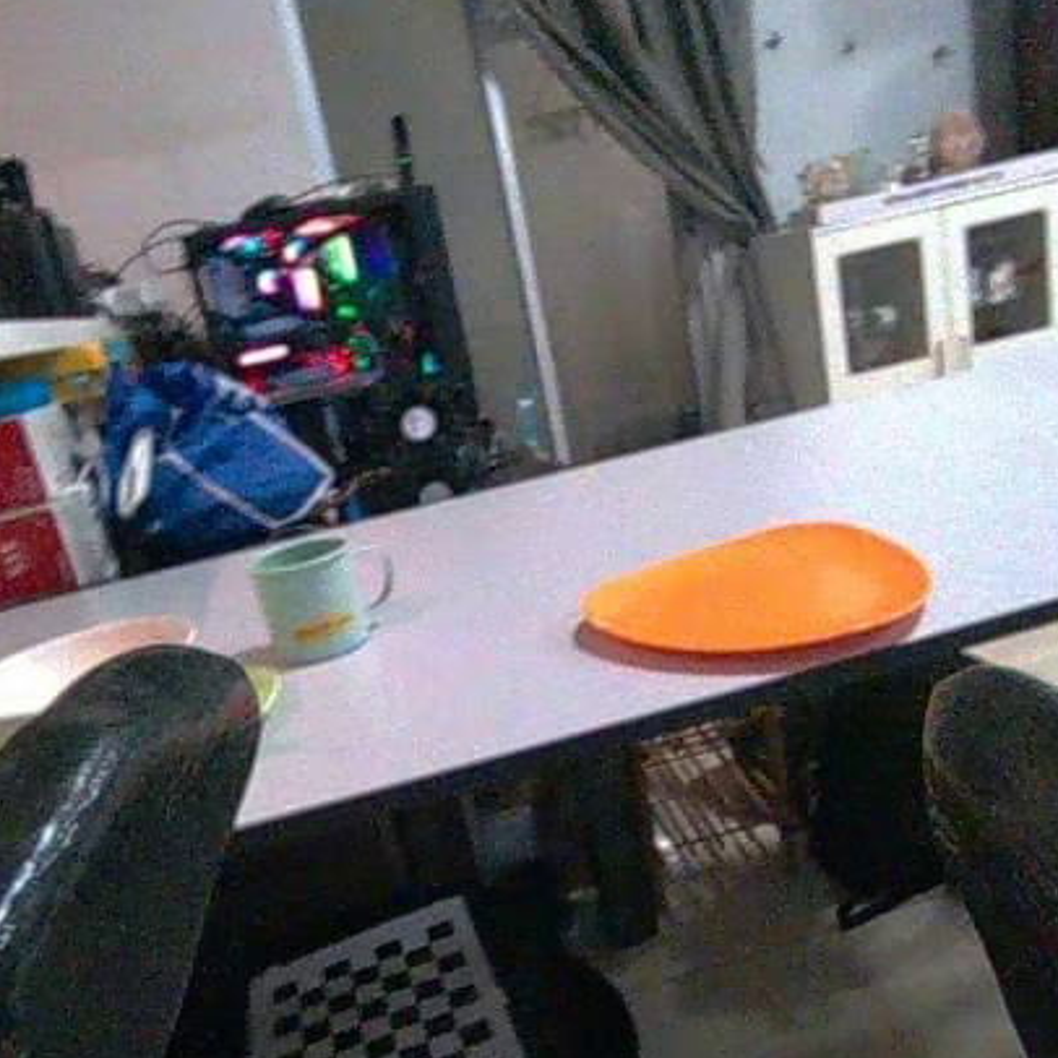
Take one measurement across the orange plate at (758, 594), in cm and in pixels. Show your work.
True size ≈ 20.2 cm
Edge pixels: (609, 632), (915, 556)
Apparent size = √((915 - 609)² + (632 - 556)²) = 315 px
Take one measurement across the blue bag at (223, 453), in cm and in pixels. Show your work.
True size ≈ 23.1 cm
Edge pixels: (109, 471), (302, 441)
Apparent size = √((302 - 109)² + (471 - 441)²) = 195 px
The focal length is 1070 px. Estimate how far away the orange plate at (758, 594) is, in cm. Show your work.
Distance from the camera = focal length · true size / apparent size = 1070 · 20.2 / 315 = 68.6 cm
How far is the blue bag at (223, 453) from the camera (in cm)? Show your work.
Distance from the camera = focal length · true size / apparent size = 1070 · 23.1 / 195 = 126.8 cm
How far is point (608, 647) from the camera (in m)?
0.68
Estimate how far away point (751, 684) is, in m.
0.59
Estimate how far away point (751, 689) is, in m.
0.59
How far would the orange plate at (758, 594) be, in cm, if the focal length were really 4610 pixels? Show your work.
Distance from the camera = focal length · true size / apparent size = 4610 · 20.2 / 315 = 295.6 cm
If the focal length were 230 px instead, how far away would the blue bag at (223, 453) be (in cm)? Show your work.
Distance from the camera = focal length · true size / apparent size = 230 · 23.1 / 195 = 27.2 cm
